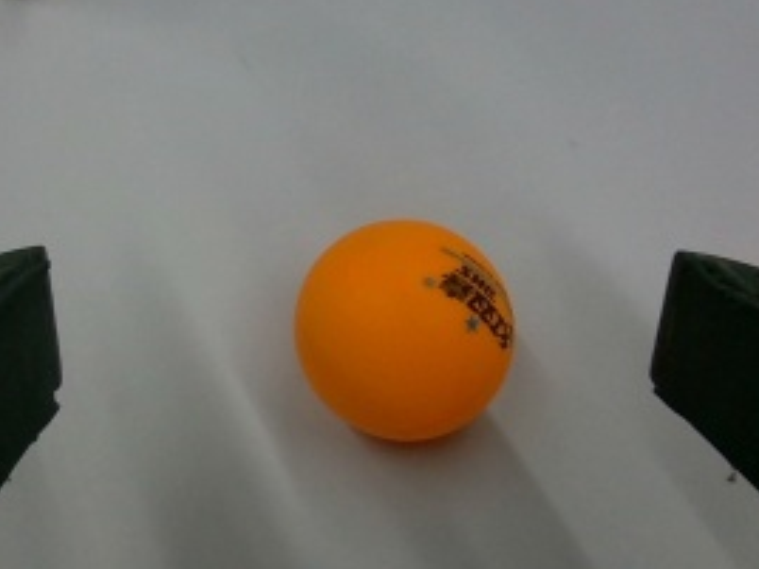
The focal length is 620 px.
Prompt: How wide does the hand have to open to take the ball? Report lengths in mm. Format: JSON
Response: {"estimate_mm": 37}

